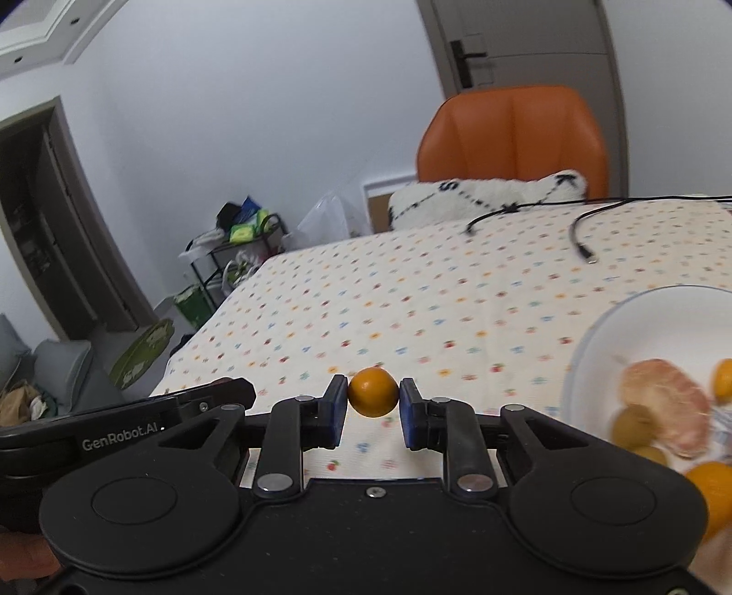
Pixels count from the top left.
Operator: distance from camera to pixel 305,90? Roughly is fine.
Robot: ~142 cm
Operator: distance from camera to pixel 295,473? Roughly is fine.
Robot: ~6 cm
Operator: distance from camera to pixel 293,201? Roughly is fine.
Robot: ~179 cm
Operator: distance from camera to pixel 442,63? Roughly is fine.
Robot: ~124 cm
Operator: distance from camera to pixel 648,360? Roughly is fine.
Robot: ~15 cm
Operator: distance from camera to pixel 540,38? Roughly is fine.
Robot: ~105 cm
